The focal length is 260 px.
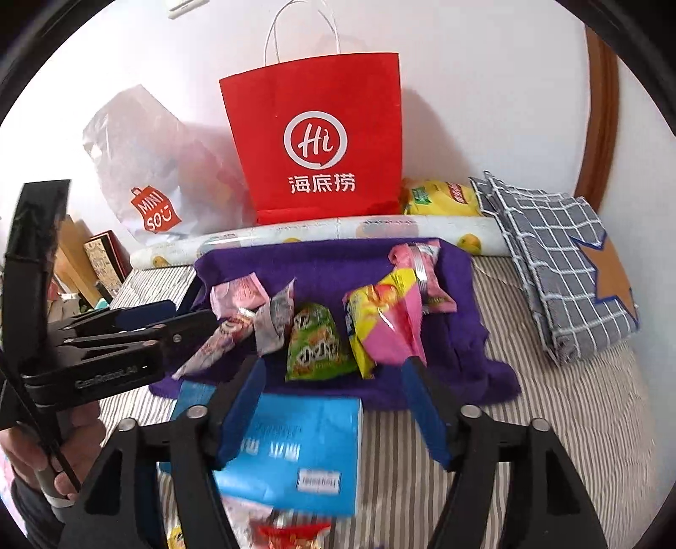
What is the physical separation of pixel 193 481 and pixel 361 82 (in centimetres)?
35.0

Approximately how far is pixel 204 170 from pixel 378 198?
26.9cm

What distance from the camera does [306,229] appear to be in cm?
34.1

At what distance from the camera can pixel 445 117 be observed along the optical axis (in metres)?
0.344

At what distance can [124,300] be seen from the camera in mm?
361

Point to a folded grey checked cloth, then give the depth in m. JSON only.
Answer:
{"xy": [549, 262], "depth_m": 0.256}

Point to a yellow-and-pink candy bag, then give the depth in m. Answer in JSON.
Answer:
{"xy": [385, 317], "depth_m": 0.206}

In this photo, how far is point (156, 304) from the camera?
185 mm

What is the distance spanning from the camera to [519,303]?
0.910ft

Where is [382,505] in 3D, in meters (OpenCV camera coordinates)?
(0.040, 0.171, 0.156)

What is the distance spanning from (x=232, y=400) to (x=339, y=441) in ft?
0.325

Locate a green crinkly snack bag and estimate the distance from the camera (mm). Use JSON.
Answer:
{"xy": [315, 344], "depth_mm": 223}

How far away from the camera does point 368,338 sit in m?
0.216

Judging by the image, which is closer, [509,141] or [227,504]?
[227,504]

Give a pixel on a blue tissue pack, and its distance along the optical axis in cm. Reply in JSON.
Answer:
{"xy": [304, 452], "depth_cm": 14.5}

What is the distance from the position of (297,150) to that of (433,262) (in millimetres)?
226

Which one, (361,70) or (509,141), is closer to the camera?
(361,70)

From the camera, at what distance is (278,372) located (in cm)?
24.6

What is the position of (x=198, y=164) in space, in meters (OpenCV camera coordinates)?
(-0.206, -0.197, 0.324)

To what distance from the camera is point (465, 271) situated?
0.940 feet

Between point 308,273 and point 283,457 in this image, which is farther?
point 308,273
